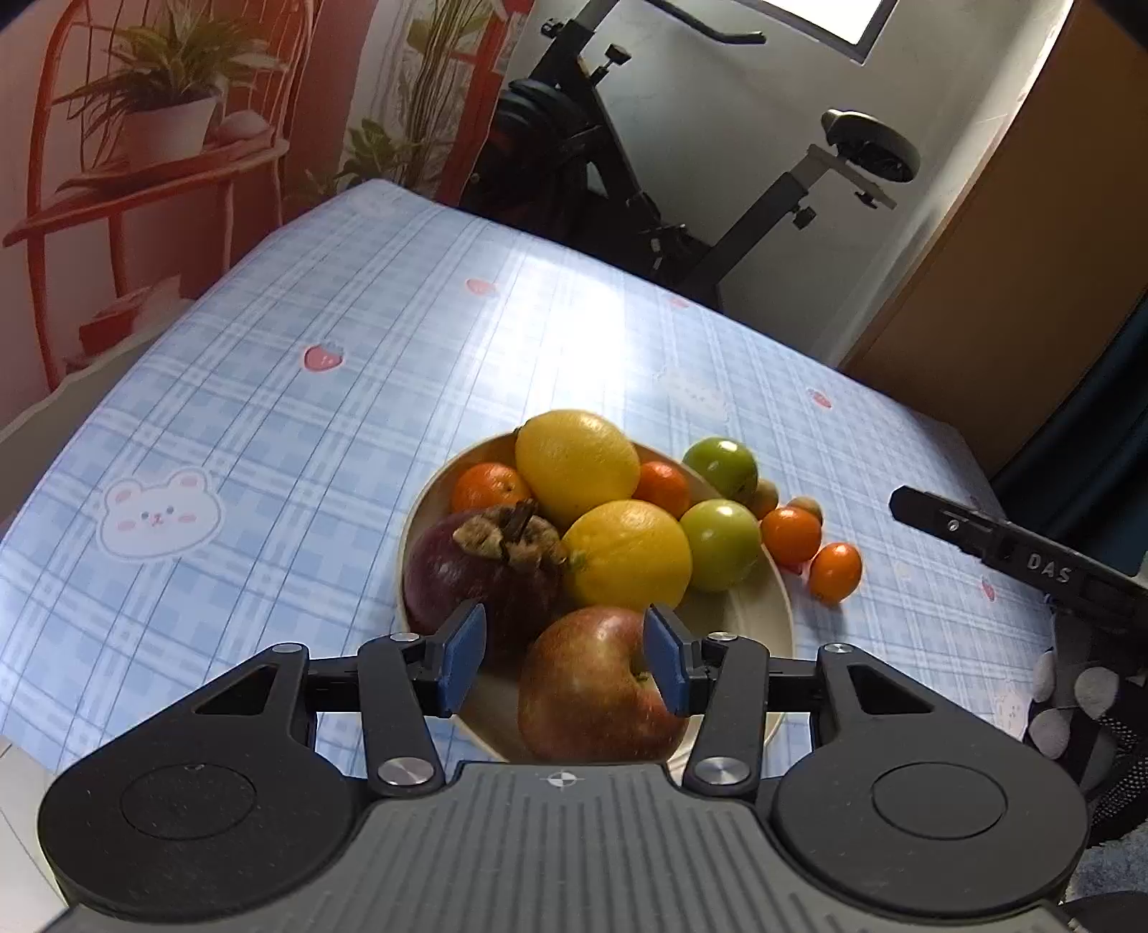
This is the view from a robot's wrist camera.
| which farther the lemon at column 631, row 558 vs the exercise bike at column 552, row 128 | exercise bike |
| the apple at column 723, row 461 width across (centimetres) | 4.5 |
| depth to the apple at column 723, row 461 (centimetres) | 30.7 |
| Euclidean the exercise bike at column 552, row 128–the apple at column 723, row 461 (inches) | 41.3 |
